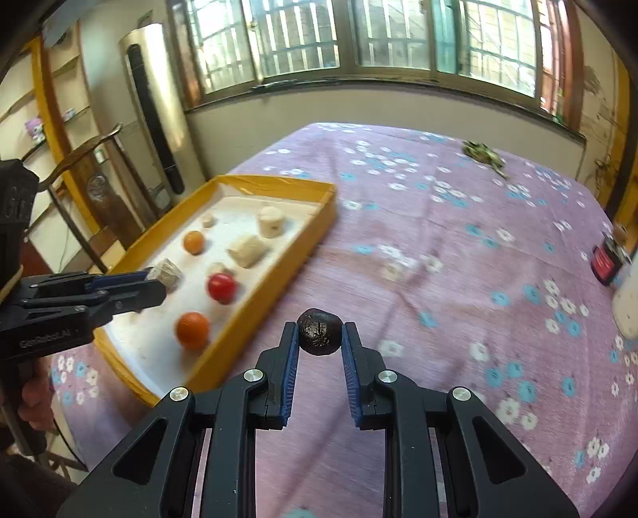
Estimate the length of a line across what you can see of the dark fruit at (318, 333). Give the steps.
Physical span ~ 2.4 cm
Edges: (317, 356), (320, 310)
Apparent span = sqrt((320 - 317)**2 + (356 - 310)**2) = 46 px
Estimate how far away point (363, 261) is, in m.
0.26
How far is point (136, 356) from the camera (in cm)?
20.2
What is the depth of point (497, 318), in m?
0.19
